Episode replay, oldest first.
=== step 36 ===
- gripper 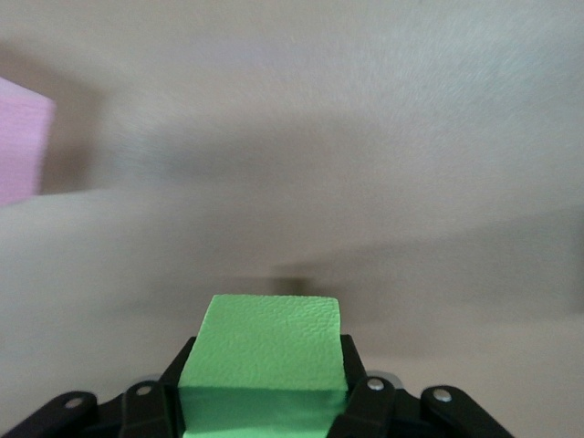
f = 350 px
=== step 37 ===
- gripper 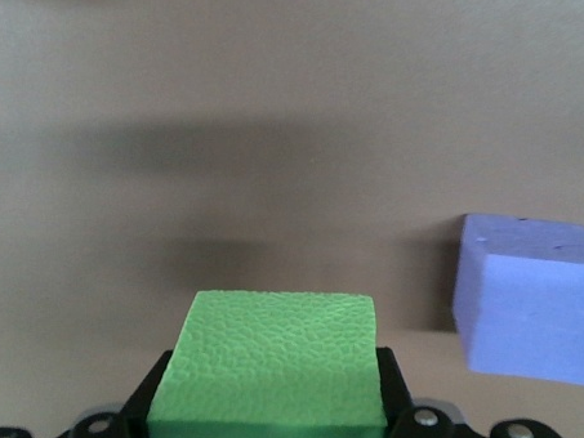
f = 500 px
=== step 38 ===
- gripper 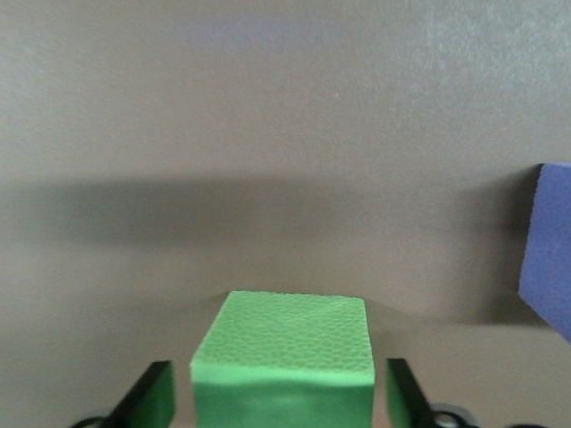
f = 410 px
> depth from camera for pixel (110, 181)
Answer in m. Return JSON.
{"answer_m": 0.184}
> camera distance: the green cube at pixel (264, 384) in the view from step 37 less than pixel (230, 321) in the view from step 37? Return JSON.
{"answer": true}
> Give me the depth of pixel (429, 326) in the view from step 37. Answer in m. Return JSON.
{"answer_m": 0.290}
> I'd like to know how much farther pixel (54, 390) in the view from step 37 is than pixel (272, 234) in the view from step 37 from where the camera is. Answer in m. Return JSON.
{"answer_m": 0.067}
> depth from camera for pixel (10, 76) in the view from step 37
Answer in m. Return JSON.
{"answer_m": 0.289}
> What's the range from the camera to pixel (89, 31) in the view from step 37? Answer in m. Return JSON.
{"answer_m": 0.273}
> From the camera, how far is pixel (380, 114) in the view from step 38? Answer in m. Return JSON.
{"answer_m": 0.164}
